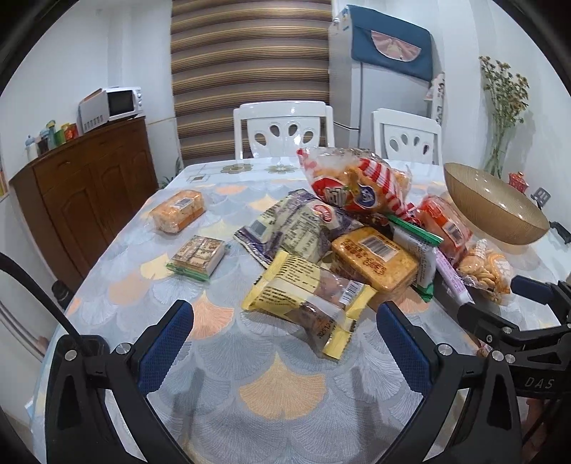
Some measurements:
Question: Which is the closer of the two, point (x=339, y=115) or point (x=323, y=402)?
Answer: point (x=323, y=402)

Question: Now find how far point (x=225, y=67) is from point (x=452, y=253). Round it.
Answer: 183 centimetres

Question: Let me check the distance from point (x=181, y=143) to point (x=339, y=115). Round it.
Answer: 131 centimetres

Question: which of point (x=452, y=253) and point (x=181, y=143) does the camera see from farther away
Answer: point (x=181, y=143)

